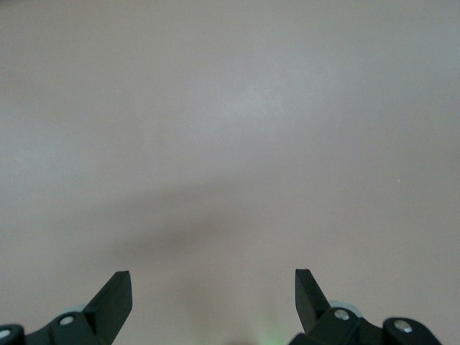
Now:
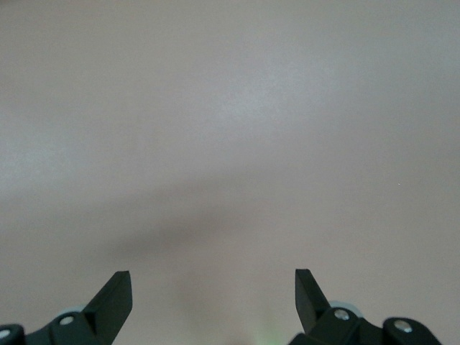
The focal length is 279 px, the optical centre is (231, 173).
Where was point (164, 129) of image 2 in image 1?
[170, 126]
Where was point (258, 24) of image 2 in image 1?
[262, 24]
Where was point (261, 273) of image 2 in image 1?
[264, 268]
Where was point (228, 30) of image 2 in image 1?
[234, 30]
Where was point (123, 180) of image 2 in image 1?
[129, 176]
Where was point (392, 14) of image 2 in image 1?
[392, 15]
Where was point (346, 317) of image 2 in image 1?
on the gripper
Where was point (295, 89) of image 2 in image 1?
[298, 87]
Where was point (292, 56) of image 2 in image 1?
[295, 55]
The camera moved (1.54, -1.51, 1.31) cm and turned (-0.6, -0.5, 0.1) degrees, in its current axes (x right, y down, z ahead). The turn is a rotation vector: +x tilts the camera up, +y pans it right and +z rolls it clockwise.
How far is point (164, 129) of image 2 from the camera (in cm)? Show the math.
In image 1: (170, 126)
Lens distortion: small
With the camera's turn undone = (170, 126) rotated by (0.6, 0.5, -0.1) degrees = (172, 123)
Disparity in x = 172 - 164 = 8 px, too small to triangulate
Depth by eye ≈ 62.5 cm
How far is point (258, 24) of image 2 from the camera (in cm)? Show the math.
In image 1: (262, 24)
Lens distortion: small
With the camera's turn undone = (262, 24) rotated by (0.6, 0.5, -0.1) degrees = (264, 20)
Disparity in x = 264 - 258 = 6 px, too small to triangulate
Depth by eye ≈ 59.1 cm
